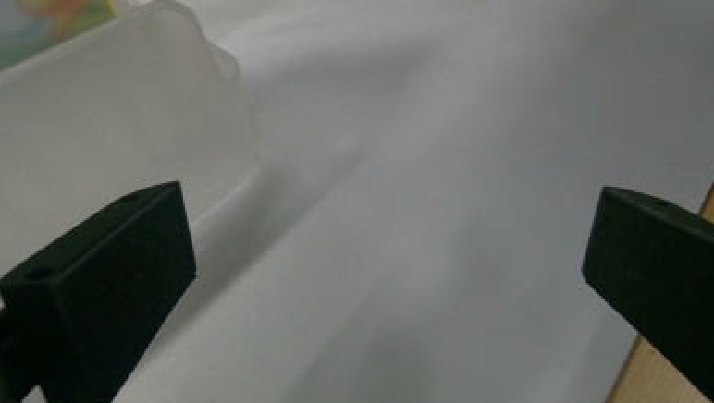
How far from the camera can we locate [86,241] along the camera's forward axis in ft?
0.201

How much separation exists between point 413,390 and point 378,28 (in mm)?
227

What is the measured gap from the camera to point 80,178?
12.8 cm

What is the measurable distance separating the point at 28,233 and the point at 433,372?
0.138 metres

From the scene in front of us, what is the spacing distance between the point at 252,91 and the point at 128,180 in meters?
0.116

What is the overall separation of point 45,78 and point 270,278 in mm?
98

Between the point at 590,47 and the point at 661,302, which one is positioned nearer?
the point at 661,302

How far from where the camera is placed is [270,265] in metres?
0.167

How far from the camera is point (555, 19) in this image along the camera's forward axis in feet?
0.851

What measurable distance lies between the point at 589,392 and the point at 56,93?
0.182 metres

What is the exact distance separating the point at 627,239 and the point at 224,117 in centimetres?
14.2

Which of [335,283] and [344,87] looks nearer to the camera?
[335,283]

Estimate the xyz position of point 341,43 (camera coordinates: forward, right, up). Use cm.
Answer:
(26.3, -1.0, 10.3)

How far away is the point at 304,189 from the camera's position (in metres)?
0.190

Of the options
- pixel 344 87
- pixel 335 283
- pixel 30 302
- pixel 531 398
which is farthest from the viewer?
pixel 344 87

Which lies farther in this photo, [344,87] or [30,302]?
[344,87]

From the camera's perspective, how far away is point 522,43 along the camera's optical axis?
24.7 cm

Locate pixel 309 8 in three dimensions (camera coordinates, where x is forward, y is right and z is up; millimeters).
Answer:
(295, -34, 141)

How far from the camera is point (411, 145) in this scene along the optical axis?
20.2 cm

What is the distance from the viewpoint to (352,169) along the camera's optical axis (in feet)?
0.643

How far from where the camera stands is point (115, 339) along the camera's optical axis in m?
0.062

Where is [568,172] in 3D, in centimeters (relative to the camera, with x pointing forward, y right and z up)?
(18.3, 9.7, 1.3)

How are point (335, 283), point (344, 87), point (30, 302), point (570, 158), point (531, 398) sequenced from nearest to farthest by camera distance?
point (30, 302) → point (531, 398) → point (335, 283) → point (570, 158) → point (344, 87)
